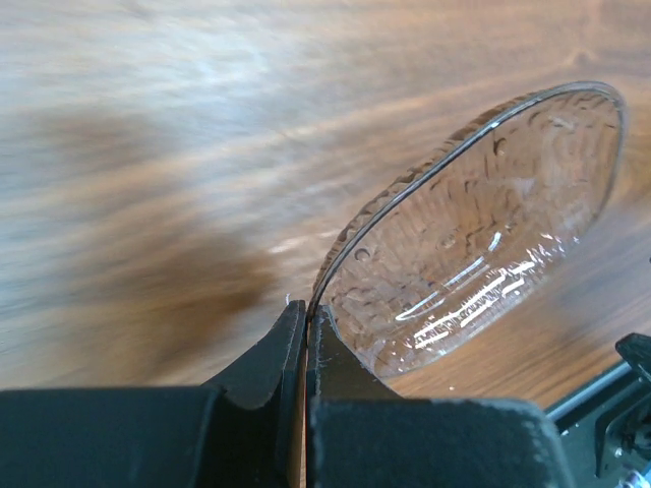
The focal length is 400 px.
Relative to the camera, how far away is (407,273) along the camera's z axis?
0.519ft

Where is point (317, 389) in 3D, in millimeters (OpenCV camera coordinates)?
(-3, 27, 74)

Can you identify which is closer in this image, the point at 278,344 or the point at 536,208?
the point at 278,344

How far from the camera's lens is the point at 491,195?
0.156 metres

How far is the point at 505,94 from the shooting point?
203mm

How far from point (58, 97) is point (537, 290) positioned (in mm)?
270

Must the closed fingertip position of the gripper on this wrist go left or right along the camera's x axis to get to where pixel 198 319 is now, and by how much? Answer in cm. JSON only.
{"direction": "left", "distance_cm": 4.5}

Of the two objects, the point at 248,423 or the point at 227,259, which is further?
the point at 227,259

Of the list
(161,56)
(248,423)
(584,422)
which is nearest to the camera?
(248,423)

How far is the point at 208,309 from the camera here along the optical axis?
0.158m

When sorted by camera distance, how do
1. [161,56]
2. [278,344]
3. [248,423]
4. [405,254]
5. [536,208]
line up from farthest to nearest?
[536,208]
[405,254]
[161,56]
[278,344]
[248,423]

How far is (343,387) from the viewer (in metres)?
0.076

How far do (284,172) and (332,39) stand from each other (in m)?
0.055

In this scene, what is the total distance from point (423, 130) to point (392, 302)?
0.082m

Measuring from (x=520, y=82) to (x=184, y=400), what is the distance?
0.228 meters

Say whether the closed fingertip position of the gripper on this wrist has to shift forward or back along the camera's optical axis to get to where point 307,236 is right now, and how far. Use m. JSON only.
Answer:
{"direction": "forward", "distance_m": 0.022}

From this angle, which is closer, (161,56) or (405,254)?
(161,56)

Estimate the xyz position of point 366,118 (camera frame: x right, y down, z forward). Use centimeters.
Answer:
(1.5, -5.5, 16.9)

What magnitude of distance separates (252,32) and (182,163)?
0.173 feet

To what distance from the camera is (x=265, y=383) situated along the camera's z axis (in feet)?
0.255

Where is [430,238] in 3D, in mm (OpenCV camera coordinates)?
(39, -4, 155)

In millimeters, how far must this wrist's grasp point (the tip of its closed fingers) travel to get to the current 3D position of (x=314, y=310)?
18

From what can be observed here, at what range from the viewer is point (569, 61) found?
21.9 cm

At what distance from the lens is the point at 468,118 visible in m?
0.195

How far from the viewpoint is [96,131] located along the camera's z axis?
12.5 cm

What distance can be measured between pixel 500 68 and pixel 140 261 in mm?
189

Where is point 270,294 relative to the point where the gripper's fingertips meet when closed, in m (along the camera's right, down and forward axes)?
(-0.018, -0.004, 0.021)
